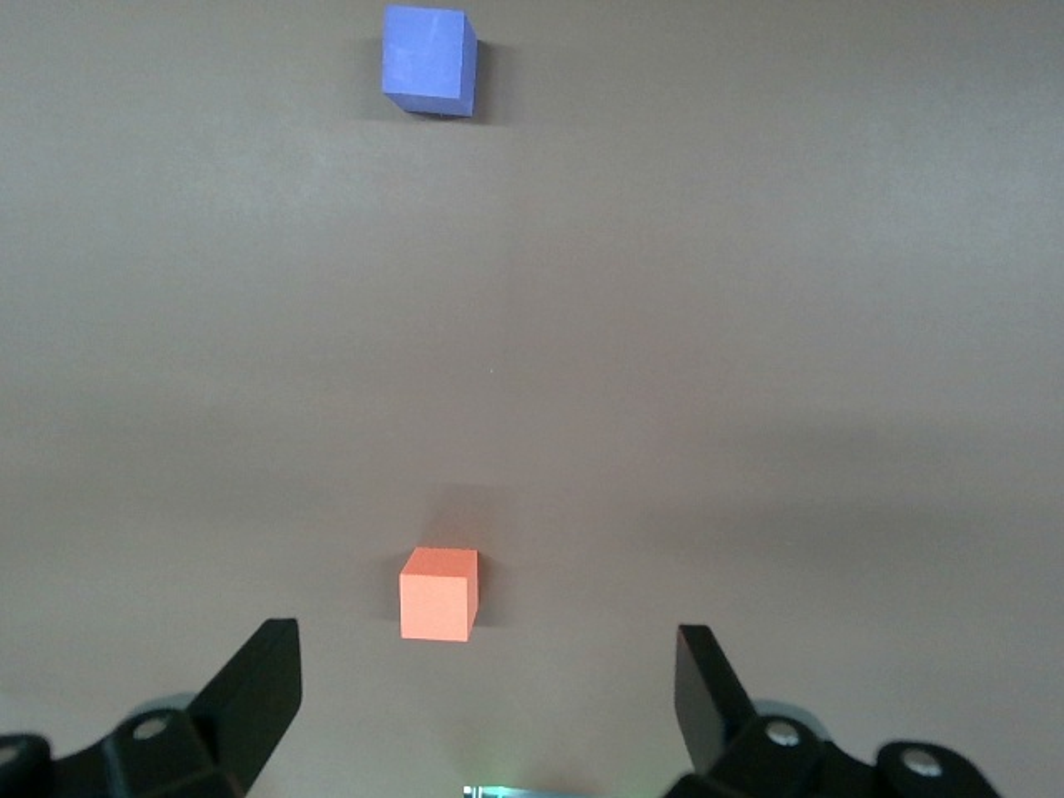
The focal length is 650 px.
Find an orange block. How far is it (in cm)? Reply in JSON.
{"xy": [438, 581], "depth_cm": 56.9}
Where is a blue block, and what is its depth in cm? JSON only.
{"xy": [429, 42], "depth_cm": 47.1}
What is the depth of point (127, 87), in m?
0.55
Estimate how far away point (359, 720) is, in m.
0.67
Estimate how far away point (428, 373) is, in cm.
58.8
